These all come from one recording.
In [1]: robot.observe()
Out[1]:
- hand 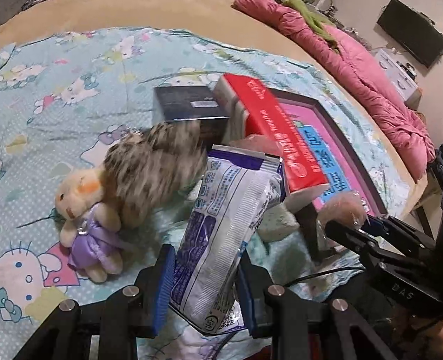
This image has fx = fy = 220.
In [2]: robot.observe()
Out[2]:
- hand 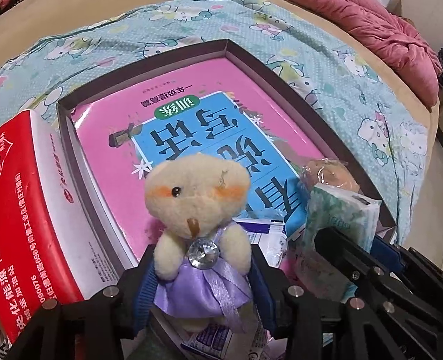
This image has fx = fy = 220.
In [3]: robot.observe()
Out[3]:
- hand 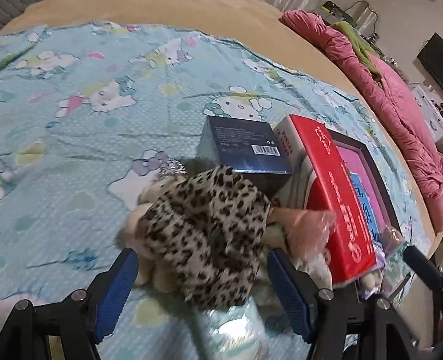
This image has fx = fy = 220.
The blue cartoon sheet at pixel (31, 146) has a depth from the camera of 170 millimeters.
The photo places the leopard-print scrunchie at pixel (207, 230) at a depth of 142 millimeters.
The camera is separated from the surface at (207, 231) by 142 millimeters.
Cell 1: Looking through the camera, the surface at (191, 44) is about 461 millimeters away.
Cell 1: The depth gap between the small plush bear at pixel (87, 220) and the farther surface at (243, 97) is 85 millimeters.
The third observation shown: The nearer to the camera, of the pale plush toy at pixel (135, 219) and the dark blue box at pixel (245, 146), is the pale plush toy.
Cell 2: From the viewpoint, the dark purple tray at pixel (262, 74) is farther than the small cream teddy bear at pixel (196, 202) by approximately 139 millimeters.
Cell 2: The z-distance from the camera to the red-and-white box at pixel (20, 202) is 79 millimeters.
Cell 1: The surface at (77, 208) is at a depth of 146 millimeters.
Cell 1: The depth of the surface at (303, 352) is 44 millimeters.
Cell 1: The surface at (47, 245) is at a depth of 147 millimeters.
